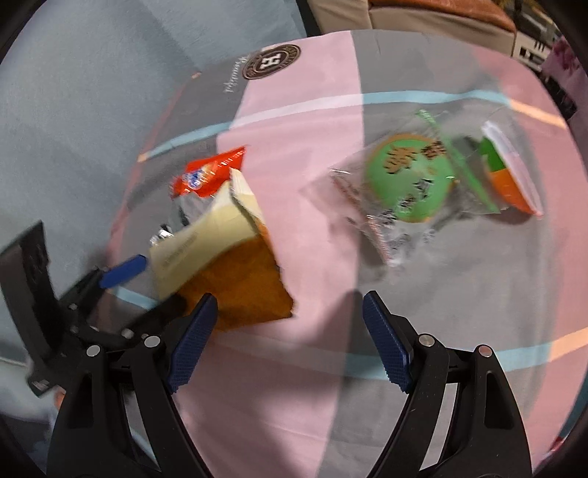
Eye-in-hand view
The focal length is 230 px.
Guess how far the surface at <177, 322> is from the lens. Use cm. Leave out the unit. 8.4
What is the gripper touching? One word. Packet
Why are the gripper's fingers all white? They aren't white; they are black with blue parts.
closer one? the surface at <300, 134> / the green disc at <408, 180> green disc at <408, 180>
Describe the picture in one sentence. Black robotic gripper fingers with blue parts reach over a pink and grey striped cloth with several crumpled wrappers or packets on it.
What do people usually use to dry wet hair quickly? A hair dryer
